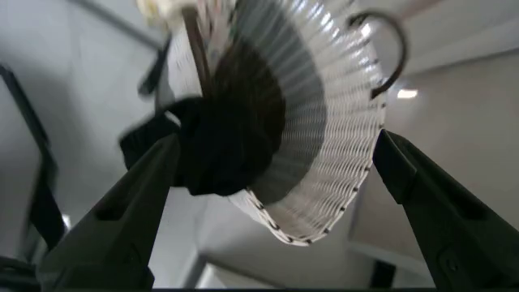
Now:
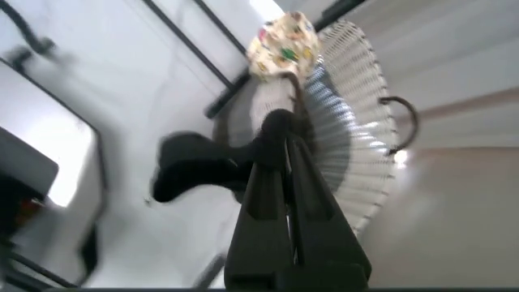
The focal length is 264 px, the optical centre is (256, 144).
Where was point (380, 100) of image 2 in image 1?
[350, 22]
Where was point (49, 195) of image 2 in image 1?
out of view
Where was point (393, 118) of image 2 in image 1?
[371, 41]
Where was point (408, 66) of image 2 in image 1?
out of view
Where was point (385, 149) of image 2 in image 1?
[366, 91]
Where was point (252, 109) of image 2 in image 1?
[169, 76]
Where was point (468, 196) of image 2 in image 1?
[477, 119]
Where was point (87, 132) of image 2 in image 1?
out of view
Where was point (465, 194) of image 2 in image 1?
[473, 117]
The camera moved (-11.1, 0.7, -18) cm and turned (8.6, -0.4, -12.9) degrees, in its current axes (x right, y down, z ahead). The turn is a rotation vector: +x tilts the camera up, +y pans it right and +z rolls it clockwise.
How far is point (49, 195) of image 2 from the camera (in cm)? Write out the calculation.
In image 1: out of view, so can't triangulate
Depth: about 48.1 cm
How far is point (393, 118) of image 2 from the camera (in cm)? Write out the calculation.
In image 1: (371, 41)
Lens distortion: small
Without the rotation = (371, 41) rotated by (-8.6, 0.4, 12.9) degrees = (384, 111)
Shift in x = 384 - 393 = -9 px, too small to triangulate
Depth: about 67.7 cm
